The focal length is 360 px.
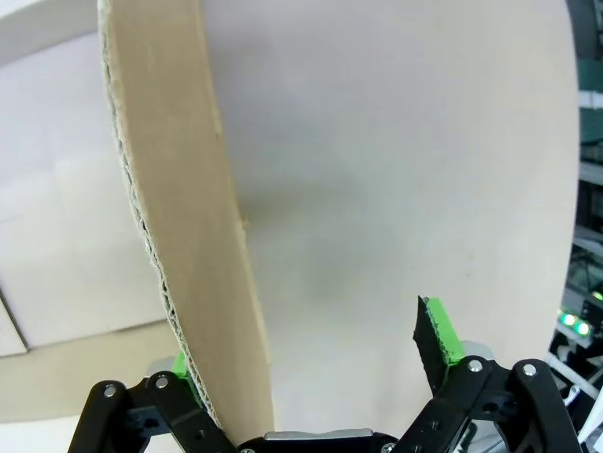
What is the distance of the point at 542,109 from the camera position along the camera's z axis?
1.130 feet

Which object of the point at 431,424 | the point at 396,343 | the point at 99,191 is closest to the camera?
the point at 431,424

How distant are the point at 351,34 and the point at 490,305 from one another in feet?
1.132

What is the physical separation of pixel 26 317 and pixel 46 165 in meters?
0.143

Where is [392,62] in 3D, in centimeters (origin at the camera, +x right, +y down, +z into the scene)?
(7.8, -14.1, 28.5)

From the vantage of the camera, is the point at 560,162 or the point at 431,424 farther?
the point at 560,162

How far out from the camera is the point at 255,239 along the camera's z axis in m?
0.296

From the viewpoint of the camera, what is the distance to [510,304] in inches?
16.17

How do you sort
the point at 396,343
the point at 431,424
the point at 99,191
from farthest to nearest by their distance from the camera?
the point at 396,343, the point at 99,191, the point at 431,424

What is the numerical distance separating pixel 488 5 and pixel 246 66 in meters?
0.262

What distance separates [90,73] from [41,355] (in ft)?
0.816

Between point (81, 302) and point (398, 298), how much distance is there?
30.1 centimetres

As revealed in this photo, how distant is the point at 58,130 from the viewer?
0.231 metres

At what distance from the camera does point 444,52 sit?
0.295 m

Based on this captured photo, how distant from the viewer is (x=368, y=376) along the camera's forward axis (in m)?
0.373

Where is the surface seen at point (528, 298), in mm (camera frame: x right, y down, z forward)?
(307, 98, 420)

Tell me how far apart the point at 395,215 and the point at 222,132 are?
0.169 m

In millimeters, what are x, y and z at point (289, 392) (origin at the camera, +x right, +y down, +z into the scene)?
(-13, 171, 349)

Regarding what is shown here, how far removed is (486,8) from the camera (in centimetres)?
29.4

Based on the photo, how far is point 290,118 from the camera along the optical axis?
276 mm

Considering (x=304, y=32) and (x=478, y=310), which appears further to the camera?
(x=478, y=310)

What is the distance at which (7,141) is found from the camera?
22.0 cm
